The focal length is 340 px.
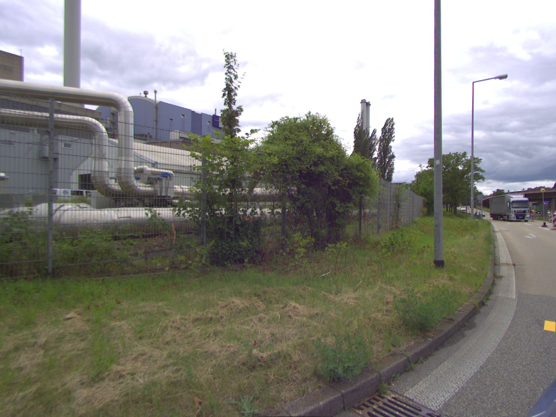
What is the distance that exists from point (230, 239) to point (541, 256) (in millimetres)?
10232

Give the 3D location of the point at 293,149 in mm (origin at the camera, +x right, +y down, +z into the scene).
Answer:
(393, -1432, 8727)

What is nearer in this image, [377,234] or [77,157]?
[77,157]

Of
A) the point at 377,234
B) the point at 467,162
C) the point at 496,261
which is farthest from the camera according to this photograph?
the point at 467,162

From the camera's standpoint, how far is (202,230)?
6.87m

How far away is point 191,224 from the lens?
6748 millimetres

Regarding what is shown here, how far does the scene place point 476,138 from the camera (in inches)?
1024

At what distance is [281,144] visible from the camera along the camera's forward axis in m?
8.73

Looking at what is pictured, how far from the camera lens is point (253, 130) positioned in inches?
246

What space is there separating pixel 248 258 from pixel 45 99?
177 inches

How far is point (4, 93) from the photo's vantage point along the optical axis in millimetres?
4685

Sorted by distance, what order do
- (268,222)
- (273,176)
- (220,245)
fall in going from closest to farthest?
(220,245) → (268,222) → (273,176)

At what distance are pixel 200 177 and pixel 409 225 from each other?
18.0m

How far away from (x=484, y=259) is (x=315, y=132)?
5568 mm

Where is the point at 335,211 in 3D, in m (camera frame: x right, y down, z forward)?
(1.87, 0.10, 11.12)

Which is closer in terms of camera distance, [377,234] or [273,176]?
[273,176]

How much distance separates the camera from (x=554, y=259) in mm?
10219

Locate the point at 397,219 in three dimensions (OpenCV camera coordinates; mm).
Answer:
(6583, 605, 18724)

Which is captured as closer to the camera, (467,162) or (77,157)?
(77,157)

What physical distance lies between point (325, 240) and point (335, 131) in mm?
3095

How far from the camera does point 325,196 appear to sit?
10400mm

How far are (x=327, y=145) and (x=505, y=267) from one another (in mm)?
5655

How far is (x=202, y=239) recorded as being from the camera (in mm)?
6877
